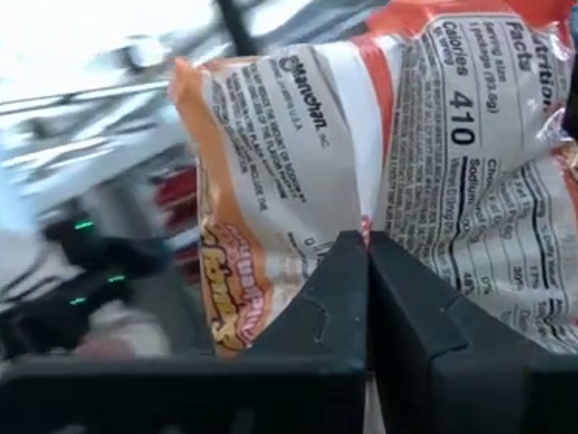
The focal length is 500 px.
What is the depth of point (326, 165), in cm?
11.6
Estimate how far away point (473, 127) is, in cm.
12.2
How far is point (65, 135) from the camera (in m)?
4.229
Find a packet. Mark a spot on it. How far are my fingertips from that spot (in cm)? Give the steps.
Where the fingertips would meet: at (367, 250), depth ≈ 10.9 cm
Packet: at (383, 130), depth ≈ 11.7 cm
Forward = object depth − fingertip depth = 11.7 − 10.9 = 0.8 cm
Right of the fingertips ≈ 0.5 cm
Down from the fingertips ≈ -2.6 cm
Total distance = √(forward² + right² + down²) = √(0.8² + 0.5² + (-2.6)²) = 2.8 cm
